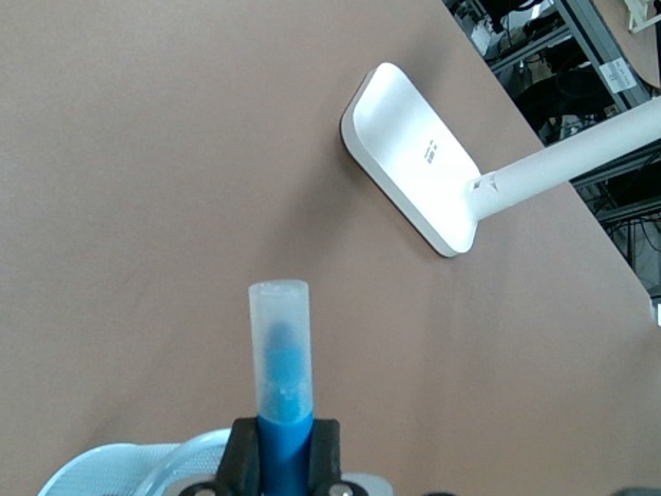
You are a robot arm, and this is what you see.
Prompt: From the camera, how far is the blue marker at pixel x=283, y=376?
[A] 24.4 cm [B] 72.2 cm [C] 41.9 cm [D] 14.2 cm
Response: [D]

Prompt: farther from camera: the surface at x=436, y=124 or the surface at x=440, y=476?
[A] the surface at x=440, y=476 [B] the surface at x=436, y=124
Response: [B]

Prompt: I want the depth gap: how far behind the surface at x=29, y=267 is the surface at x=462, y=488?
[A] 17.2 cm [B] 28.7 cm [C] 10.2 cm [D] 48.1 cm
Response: [A]

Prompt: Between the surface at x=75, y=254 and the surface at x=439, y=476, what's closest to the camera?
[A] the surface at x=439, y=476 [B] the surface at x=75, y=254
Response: [B]

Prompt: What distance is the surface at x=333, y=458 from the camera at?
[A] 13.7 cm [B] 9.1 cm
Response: [A]

